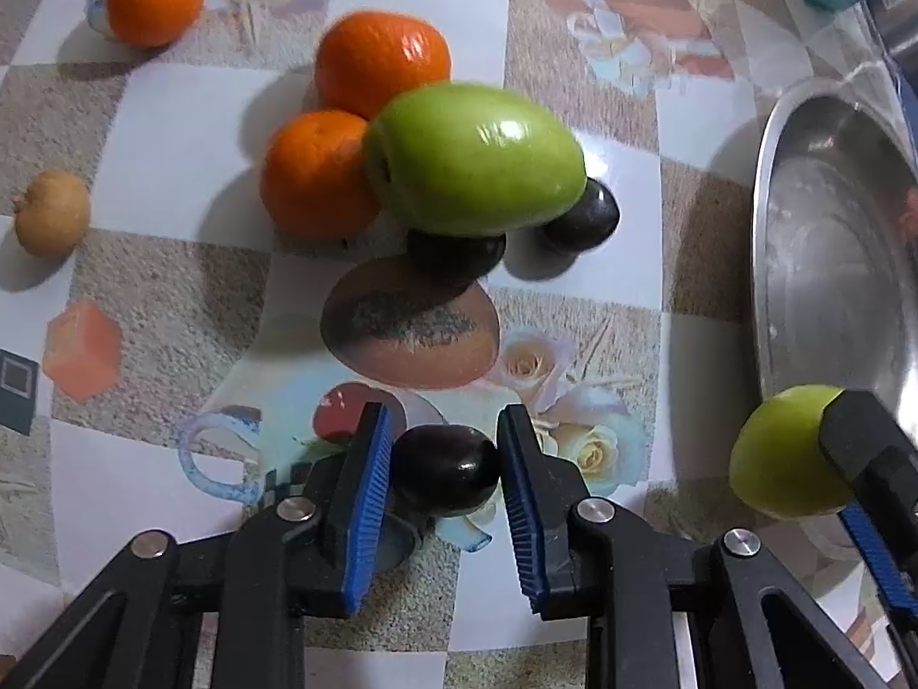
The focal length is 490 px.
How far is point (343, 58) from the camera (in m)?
0.120
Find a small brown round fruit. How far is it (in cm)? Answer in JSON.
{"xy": [52, 214], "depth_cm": 10.5}
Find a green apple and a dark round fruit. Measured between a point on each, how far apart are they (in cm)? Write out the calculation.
Green apple: pixel (463, 159), depth ~ 9.5 cm
Dark round fruit: pixel (445, 470), depth ~ 10.7 cm
Difference across the image ~ 6.7 cm
Depth difference = 10.7 - 9.5 = 1.2 cm
Straight-line distance = sqrt(difference across the image**2 + depth difference**2) = sqrt(6.7**2 + 1.2**2) = 6.8 cm
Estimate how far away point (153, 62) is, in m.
0.137
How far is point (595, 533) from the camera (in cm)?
6.9
